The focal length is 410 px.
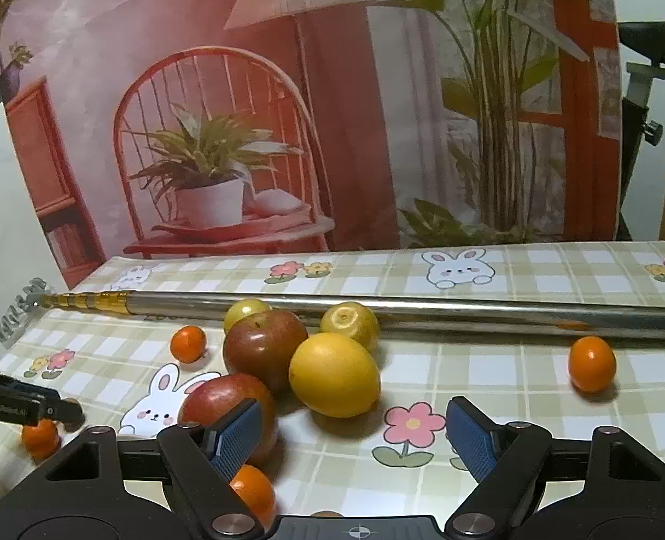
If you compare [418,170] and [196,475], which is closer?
[196,475]

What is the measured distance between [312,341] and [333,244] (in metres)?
0.476

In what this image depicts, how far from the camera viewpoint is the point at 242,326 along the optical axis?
0.297 m

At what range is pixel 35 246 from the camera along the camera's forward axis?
1135 mm

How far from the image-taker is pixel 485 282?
0.386 metres

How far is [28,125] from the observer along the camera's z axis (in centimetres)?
69.9

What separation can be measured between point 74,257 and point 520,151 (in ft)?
3.189

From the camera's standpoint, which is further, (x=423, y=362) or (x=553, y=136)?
(x=553, y=136)

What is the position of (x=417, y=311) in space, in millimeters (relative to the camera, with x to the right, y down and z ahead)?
(68, 33, 324)

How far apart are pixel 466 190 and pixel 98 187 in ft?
2.382

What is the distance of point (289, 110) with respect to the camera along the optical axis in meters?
0.625

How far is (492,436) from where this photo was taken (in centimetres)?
8.9

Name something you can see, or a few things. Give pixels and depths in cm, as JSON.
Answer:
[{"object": "printed flower", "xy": [410, 427], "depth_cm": 25.2}, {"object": "big lemon", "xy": [334, 374], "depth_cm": 24.9}, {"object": "apple", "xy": [263, 346], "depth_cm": 28.0}]

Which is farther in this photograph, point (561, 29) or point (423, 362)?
point (561, 29)

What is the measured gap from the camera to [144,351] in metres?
0.391

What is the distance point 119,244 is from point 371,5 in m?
0.691

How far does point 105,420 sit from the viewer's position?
307 mm

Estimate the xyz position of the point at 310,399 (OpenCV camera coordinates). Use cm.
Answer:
(-1.4, 8.3, 25.3)
